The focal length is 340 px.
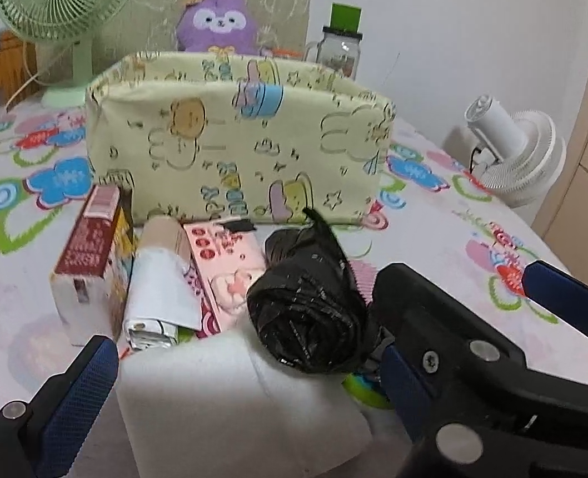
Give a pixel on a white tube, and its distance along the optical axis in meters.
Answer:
(160, 295), 0.150 meters

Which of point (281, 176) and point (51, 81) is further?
point (51, 81)

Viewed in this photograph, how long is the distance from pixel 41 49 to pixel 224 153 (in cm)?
62.2

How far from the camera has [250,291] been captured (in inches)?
4.53

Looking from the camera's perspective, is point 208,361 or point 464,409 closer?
point 464,409

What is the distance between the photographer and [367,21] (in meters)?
0.63

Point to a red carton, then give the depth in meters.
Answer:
(91, 255), 0.120 meters

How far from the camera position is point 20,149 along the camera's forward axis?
287mm

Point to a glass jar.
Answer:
(341,44)

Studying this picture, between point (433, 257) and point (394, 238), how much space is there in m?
0.04

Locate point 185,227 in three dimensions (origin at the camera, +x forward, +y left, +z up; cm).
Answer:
(20.8, 6.8, 0.7)

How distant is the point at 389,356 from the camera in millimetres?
84

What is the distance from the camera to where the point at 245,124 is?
0.619 feet

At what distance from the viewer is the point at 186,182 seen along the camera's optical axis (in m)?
0.20

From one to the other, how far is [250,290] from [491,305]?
0.19 meters

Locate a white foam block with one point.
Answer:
[238,418]

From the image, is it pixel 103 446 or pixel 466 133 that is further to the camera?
pixel 466 133

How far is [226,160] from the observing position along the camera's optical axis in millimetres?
200

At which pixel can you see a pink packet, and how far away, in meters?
[227,266], 0.187 meters

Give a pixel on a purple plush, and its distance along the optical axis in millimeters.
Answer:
(219, 21), 484 millimeters

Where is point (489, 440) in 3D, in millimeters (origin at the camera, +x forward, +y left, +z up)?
(40, -32, -30)

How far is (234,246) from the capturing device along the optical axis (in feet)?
0.65

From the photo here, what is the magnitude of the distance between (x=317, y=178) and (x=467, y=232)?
0.557ft
